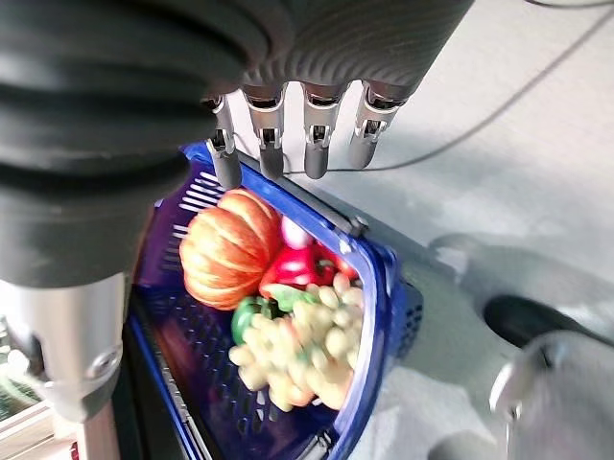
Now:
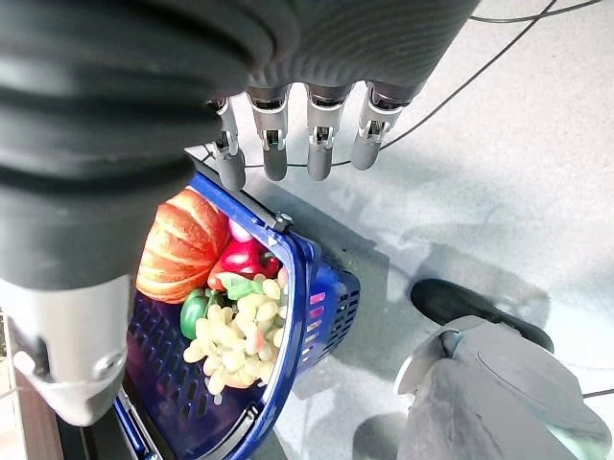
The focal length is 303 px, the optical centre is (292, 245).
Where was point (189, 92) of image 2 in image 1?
on the gripper
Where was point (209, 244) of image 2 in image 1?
[262, 251]
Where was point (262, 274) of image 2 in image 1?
[314, 284]
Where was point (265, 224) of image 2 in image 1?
[337, 229]
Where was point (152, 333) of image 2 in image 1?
[205, 339]
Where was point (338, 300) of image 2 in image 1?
[404, 313]
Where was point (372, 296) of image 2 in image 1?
[436, 313]
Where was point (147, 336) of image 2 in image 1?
[201, 343]
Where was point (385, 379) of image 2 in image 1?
[452, 405]
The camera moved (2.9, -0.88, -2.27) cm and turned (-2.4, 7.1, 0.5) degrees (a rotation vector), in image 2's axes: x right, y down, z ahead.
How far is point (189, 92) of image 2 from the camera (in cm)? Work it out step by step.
Match in image 1: it moves with the camera, so can't triangulate
Estimated depth ≈ 5.0 cm
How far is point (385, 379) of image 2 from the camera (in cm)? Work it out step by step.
Match in image 1: (452, 405)
Lens distortion: small
Without the rotation = (452, 405) rotated by (2.4, -7.1, -0.5) degrees = (405, 380)
Shift in x = 405 - 385 = 20 px
Pixels from centre = 405 - 292 = 113 px
Depth = (focal length * move right - pixels from centre * move ahead) / shift = (303 * 2.9 - 113 * (-2.27)) / 20 = (878.7 - (-256.51)) / 20 = 1135.21 / 20 = 56.8 cm
